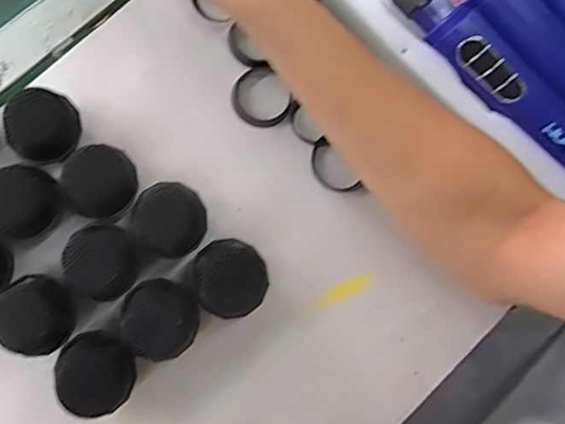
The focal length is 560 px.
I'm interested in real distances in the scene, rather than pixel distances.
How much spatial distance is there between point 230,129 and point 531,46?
0.680ft

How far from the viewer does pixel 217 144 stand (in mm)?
403

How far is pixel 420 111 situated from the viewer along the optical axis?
0.333m

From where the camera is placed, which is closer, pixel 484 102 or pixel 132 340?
pixel 132 340

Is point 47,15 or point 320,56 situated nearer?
point 320,56

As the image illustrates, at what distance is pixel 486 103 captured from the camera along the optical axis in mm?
390

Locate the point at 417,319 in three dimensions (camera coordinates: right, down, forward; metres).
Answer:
(0.088, 0.071, 0.409)

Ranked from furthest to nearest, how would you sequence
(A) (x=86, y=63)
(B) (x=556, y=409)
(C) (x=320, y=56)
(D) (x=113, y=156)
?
(B) (x=556, y=409), (A) (x=86, y=63), (D) (x=113, y=156), (C) (x=320, y=56)

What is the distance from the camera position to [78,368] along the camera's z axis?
12.70 inches

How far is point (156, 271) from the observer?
36.6 cm

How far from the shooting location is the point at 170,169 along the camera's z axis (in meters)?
0.401

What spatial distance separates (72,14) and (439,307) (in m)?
0.332

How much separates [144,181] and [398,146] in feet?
0.579

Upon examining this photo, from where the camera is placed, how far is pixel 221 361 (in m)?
0.394

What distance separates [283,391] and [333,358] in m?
0.041

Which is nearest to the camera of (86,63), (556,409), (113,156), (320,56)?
(320,56)

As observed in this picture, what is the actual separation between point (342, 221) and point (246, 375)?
0.125 meters

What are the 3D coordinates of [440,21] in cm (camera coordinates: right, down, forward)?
(10.4, -12.9, 38.7)

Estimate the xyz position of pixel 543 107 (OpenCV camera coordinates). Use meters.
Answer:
(0.165, -0.069, 0.385)

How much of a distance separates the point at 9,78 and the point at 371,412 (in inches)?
13.45

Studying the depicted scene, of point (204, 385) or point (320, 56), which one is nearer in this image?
point (320, 56)

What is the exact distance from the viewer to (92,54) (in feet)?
1.272

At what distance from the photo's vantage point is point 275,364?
0.404m
